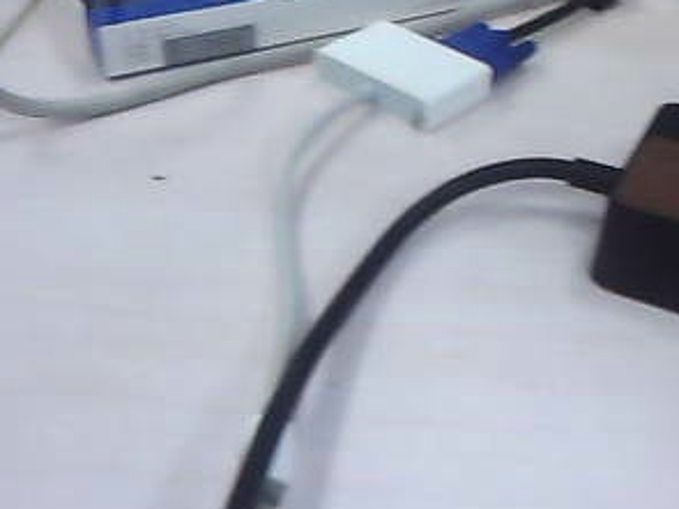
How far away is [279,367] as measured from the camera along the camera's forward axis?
0.978ft

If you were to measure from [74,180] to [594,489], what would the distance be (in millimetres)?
211

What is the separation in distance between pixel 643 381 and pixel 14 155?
23.5cm

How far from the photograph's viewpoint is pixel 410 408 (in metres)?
0.28

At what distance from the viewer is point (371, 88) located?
40.6 centimetres

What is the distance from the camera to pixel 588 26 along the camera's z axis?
0.47 m

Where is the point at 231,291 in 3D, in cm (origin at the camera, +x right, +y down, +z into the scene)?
(-3.3, 1.1, 32.6)

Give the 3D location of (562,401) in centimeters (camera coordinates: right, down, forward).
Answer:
(6.2, 4.1, 28.6)

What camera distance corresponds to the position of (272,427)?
270 mm

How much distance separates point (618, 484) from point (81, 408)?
0.469ft

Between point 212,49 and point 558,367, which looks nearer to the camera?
point 558,367

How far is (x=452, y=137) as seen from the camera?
39.5 centimetres

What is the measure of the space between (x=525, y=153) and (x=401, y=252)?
0.08m

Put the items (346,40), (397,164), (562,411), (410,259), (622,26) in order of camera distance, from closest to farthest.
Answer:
(562,411), (410,259), (397,164), (346,40), (622,26)

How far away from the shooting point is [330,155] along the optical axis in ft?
1.26

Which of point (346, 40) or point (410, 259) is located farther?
point (346, 40)

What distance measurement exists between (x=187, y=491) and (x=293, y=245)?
102 millimetres

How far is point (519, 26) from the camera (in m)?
0.45

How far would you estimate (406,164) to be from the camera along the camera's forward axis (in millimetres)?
380

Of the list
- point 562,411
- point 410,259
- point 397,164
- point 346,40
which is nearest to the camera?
point 562,411

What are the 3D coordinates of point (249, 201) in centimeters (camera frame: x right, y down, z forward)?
(-3.1, -1.8, 36.3)

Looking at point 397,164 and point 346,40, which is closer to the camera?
point 397,164

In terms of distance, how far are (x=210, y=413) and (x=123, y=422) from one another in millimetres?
23
